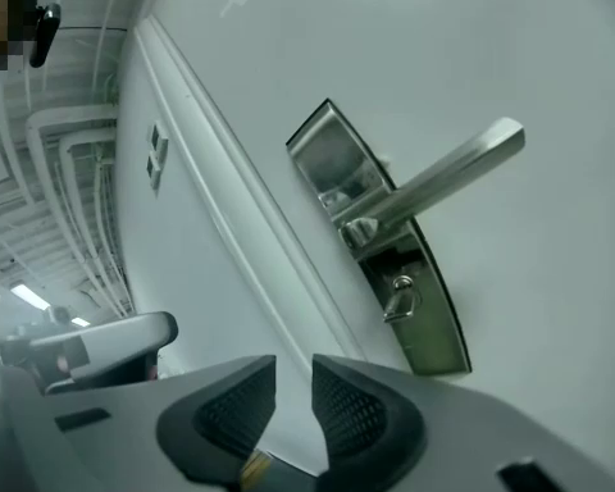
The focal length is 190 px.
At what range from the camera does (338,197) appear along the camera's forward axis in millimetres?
188

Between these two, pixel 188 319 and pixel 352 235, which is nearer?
pixel 352 235

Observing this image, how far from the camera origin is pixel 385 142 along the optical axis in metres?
0.159

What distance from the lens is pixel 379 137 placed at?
160 mm

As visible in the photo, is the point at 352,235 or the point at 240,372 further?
the point at 352,235

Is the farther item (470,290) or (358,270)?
(358,270)

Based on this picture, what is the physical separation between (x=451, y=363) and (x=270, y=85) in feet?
1.243

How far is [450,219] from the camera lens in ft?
0.483

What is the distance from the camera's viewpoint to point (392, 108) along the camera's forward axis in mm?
145

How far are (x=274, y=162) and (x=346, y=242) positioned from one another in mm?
148

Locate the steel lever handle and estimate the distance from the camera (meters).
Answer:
[445, 172], 0.094 meters

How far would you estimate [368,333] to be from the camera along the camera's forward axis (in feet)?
0.736

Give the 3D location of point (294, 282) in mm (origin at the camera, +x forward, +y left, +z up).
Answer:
(261, 18, -50)

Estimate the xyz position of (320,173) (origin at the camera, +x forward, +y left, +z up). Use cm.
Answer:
(19.2, -1.4, 7.3)

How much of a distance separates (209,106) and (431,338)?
447 millimetres

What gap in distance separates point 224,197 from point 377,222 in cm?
23.9

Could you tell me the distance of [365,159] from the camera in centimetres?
16.4

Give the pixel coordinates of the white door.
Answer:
(573, 319)

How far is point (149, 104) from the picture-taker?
0.396 metres
